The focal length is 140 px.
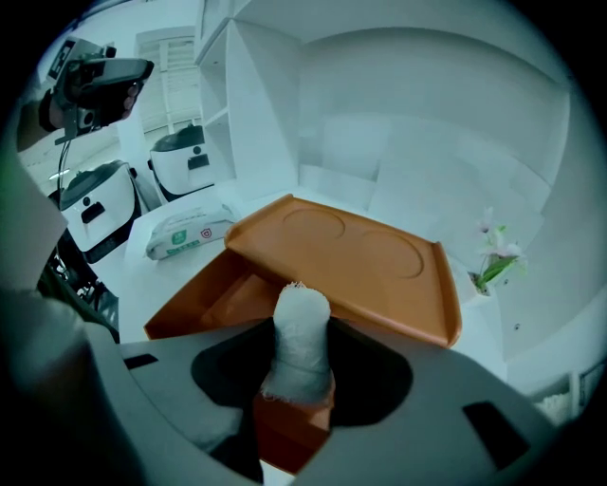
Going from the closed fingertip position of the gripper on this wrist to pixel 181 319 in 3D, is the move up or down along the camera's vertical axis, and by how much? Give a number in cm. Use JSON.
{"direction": "down", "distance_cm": 3.2}

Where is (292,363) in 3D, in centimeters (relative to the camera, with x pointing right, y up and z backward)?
(-0.9, -8.4, -8.4)

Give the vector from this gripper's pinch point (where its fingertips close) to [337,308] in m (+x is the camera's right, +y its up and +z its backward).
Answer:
(0.034, -0.001, -0.008)

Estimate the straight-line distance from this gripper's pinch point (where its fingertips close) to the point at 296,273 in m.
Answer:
0.034

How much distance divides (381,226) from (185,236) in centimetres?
32.3

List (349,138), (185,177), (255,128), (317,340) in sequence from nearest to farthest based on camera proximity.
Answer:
(317,340), (255,128), (349,138), (185,177)

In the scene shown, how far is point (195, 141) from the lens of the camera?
2.174 feet

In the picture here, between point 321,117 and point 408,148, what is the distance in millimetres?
320

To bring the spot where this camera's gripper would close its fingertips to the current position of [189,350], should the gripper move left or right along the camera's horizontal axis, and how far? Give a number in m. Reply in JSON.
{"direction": "left", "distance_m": 0.039}

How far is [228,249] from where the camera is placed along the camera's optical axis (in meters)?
0.155

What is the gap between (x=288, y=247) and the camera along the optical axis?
0.151 meters

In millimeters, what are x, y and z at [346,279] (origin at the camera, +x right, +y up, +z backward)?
(38, -32, -126)

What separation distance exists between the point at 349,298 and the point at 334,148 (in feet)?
1.632

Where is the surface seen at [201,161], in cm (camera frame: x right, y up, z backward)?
(-69.6, 55.8, -75.9)

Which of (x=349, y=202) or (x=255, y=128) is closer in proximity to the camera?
(x=255, y=128)

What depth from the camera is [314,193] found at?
48.1 centimetres

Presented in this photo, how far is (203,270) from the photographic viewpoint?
0.442 feet

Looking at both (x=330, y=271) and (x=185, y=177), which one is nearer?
(x=330, y=271)

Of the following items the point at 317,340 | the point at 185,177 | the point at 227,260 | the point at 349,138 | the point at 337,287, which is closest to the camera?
the point at 317,340

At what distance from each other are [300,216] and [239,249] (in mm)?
91

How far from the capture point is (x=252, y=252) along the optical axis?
143 millimetres

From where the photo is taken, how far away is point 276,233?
16.6cm

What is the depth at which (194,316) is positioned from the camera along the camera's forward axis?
136 mm

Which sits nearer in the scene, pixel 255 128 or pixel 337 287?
pixel 337 287

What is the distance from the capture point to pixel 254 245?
150 millimetres

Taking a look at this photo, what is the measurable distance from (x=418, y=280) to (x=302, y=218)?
0.521 feet

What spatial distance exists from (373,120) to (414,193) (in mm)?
235
